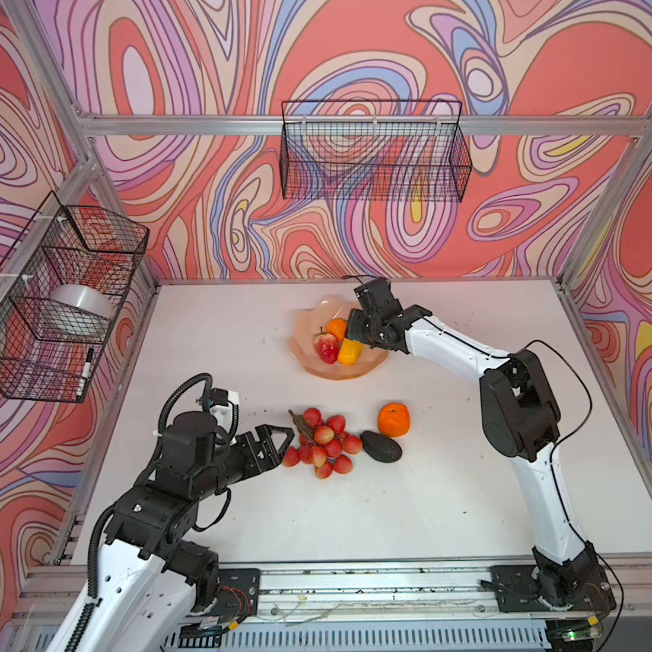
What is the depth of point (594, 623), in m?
0.717
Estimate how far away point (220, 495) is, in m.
0.629
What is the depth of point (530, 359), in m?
0.601
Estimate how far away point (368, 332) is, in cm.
88.8
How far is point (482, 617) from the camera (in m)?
0.729
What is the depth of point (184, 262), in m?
1.227
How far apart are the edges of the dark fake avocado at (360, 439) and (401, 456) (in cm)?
8.7
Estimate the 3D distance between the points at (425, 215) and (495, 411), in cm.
67.7
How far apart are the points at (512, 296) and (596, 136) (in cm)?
44.1
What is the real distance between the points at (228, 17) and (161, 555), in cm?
88.4
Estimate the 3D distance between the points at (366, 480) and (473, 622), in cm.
29.2
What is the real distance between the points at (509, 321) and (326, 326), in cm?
48.6
